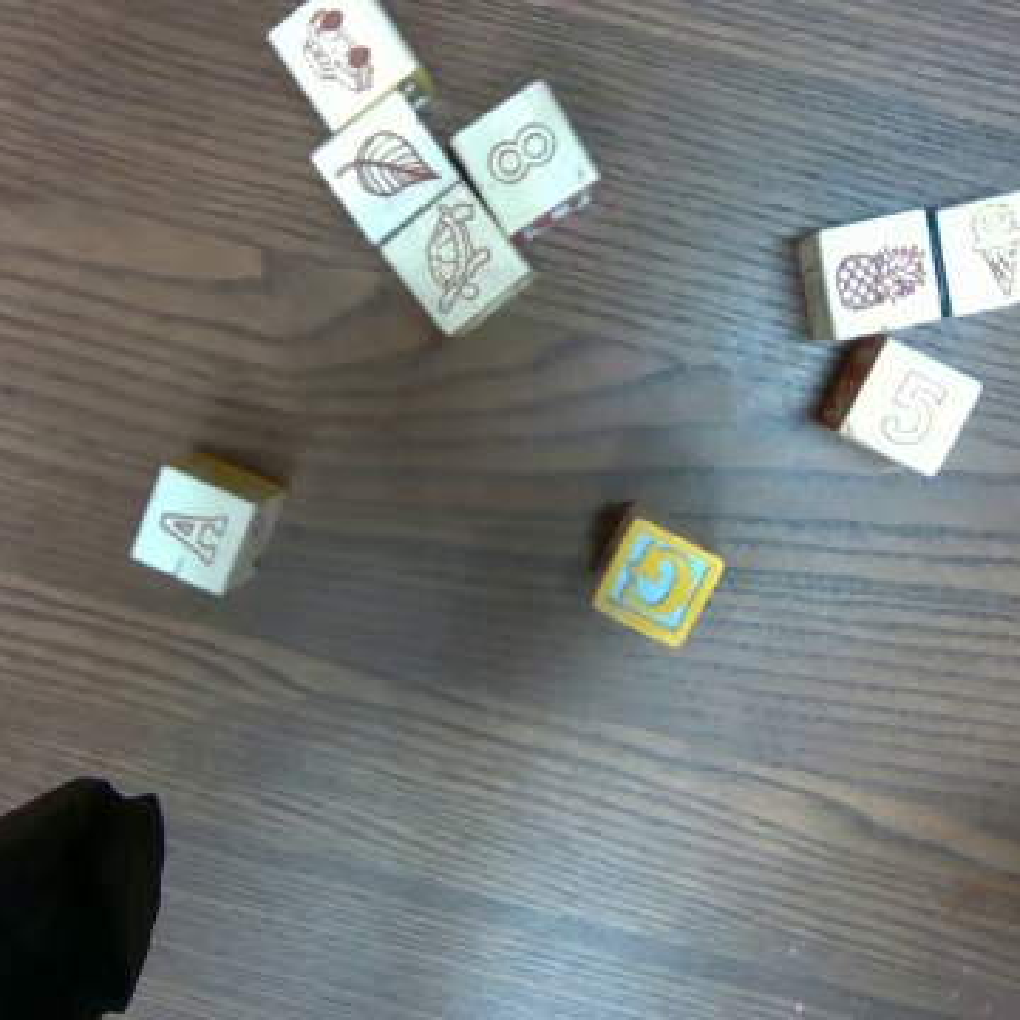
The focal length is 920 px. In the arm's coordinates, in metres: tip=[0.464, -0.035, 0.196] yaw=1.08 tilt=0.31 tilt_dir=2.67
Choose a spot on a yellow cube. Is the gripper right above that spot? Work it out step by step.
Yellow cube: pixel (664, 570)
Going straight down, the gripper lands at: (584, 525)
Offset right in the picture ≈ 0.023 m
Offset up in the picture ≈ -0.008 m
Picture right, in the arm's axes = (cos(yaw), sin(yaw)) = (cos(1.08), sin(1.08)) = (0.471, 0.882)
Picture up, in the arm's axes = (-sin(yaw), cos(yaw)) = (-0.882, 0.471)
Move = offset right * picture right + offset up * picture up = 0.023 * (0.471, 0.882) + (-0.008) * (-0.882, 0.471) = (0.018, 0.017) m
Goal = tip + move = (0.464, -0.035) + (0.018, 0.017) = (0.482, -0.018) m
Length of the move = sqrt(0.018^2 + 0.017^2) = 0.025 m
Lined up (within 0.02 m)? 0.025 >= 0.02, so no
